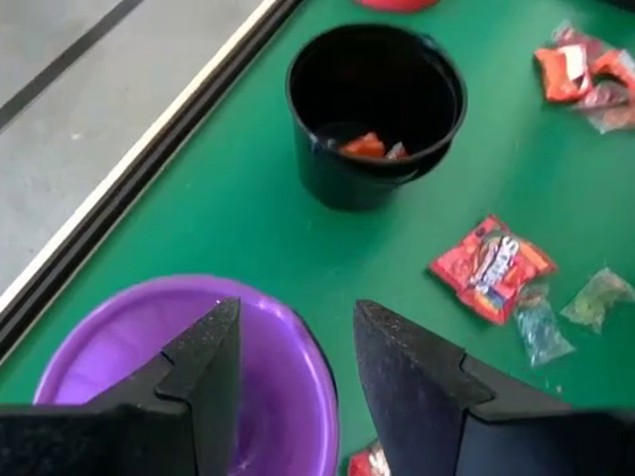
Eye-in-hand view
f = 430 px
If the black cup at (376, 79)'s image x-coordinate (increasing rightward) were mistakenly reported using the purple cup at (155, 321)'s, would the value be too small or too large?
too small
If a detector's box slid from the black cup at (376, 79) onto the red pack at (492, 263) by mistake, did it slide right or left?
right
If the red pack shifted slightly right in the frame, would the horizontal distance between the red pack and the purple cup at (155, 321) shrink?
no
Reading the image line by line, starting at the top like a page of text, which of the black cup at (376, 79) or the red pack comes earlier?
the black cup
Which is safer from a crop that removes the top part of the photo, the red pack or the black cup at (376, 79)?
the red pack
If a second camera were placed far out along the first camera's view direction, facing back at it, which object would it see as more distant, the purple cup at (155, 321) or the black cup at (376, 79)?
the purple cup
